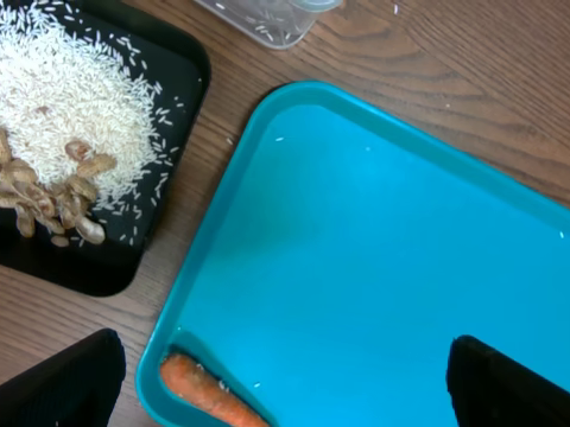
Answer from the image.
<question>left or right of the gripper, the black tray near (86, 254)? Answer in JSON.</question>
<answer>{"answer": "left"}</answer>
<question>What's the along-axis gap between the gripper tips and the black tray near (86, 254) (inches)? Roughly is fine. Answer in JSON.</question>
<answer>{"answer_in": 7}</answer>
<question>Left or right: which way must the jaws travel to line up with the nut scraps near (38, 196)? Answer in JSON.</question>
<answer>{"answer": "left"}</answer>
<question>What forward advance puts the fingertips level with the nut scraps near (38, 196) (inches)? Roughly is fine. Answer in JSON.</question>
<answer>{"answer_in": 7}</answer>
